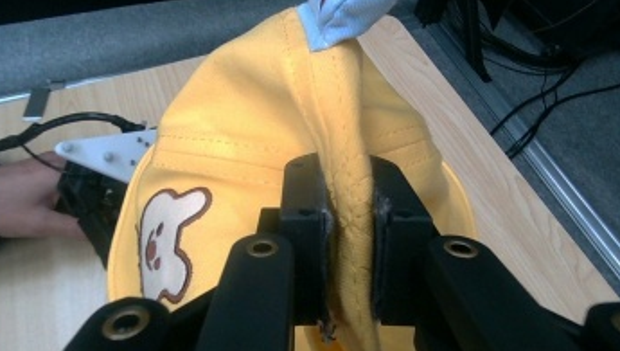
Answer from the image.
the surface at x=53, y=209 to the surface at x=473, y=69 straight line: 1372 mm.
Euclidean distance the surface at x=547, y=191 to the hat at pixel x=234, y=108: 1265 mm.
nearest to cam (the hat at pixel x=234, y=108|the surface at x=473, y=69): The hat at pixel x=234, y=108.
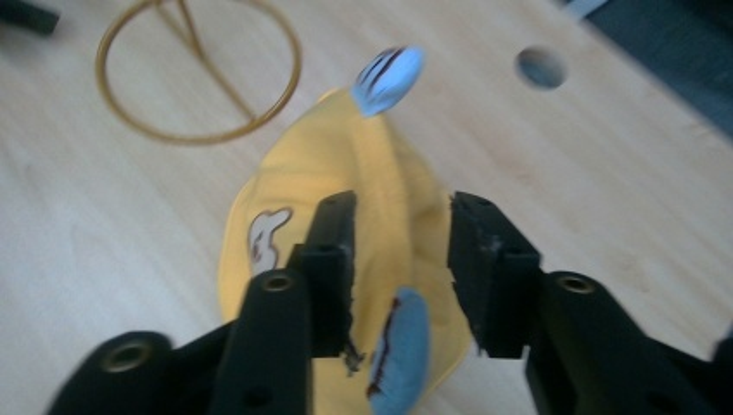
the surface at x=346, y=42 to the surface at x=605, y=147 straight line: 251 mm.
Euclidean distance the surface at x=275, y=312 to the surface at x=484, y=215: 54 mm.
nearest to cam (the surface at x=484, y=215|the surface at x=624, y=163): The surface at x=484, y=215.
